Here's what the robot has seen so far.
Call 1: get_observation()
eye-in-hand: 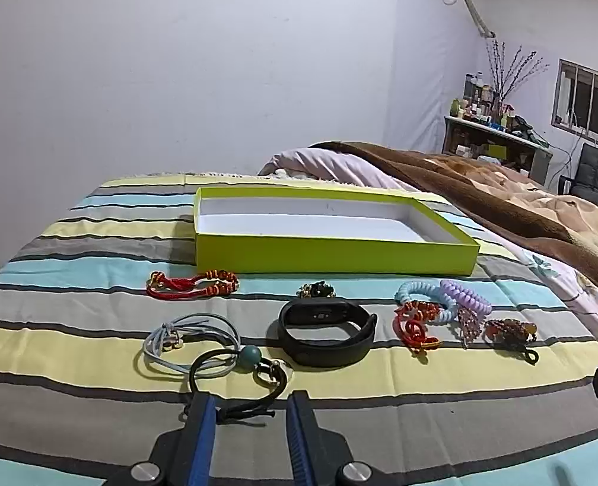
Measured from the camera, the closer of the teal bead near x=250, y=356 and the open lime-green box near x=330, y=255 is the teal bead.
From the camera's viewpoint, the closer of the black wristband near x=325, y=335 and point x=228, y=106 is the black wristband near x=325, y=335.
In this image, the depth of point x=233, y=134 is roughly 147.2 centimeters.
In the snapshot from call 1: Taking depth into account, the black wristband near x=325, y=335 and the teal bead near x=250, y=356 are 6.1 centimeters apart.
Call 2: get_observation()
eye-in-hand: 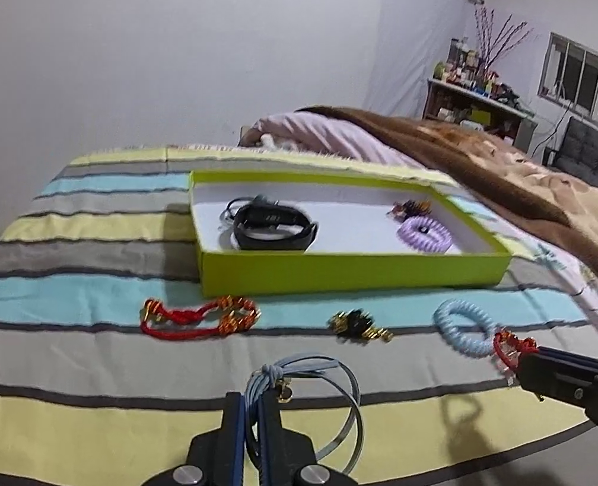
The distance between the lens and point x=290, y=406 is 16.8 centimeters.
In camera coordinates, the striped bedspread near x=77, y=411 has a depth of 13.7 centimeters.
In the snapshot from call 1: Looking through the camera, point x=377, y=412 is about 17.7 centimeters away.
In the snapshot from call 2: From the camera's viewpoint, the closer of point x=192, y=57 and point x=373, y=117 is point x=373, y=117.
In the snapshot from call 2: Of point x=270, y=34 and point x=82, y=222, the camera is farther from point x=270, y=34.
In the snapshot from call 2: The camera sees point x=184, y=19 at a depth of 110.0 centimeters.
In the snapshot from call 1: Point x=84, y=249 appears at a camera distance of 29.9 centimeters.
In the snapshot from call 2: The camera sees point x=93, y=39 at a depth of 92.3 centimeters.
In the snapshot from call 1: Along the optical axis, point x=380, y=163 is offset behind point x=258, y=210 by 41.4 centimeters.
